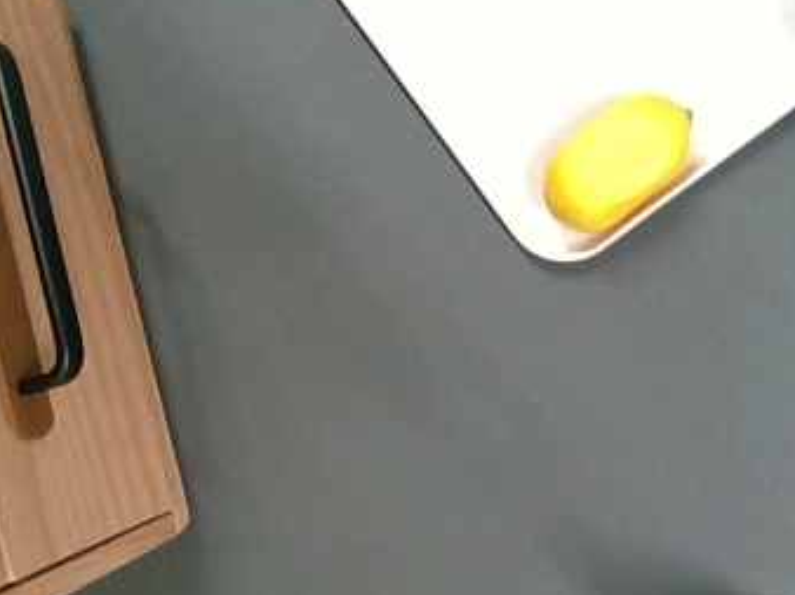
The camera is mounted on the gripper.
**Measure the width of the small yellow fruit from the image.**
approximately 2.0 inches

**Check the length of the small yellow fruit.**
approximately 3.2 inches

